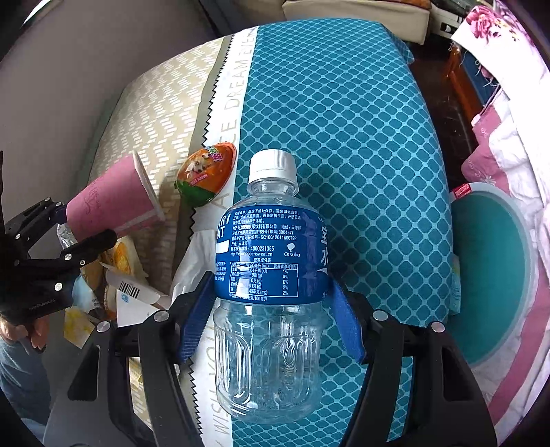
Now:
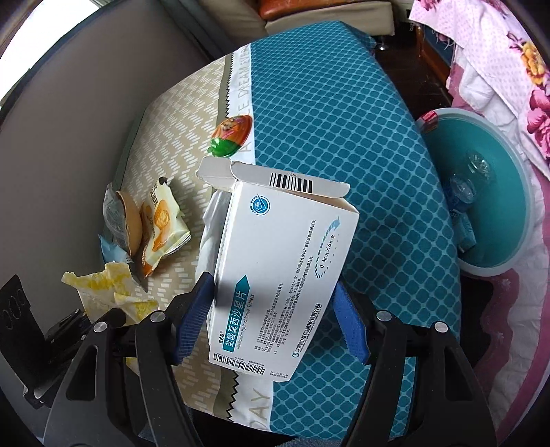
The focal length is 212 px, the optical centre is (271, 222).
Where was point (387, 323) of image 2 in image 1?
on the gripper
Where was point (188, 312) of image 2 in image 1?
on the gripper
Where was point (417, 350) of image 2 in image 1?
on the gripper
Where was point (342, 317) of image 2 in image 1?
on the gripper
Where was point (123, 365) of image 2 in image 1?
on the gripper
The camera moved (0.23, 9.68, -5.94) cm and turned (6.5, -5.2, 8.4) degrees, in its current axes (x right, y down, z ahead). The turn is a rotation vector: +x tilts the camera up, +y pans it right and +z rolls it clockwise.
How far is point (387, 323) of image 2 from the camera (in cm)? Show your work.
In image 1: it moves with the camera, so can't triangulate
Depth by eye ~ 6.6 cm
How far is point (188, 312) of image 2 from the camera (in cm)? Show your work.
In image 1: it moves with the camera, so can't triangulate
Depth by eye ~ 7.7 cm
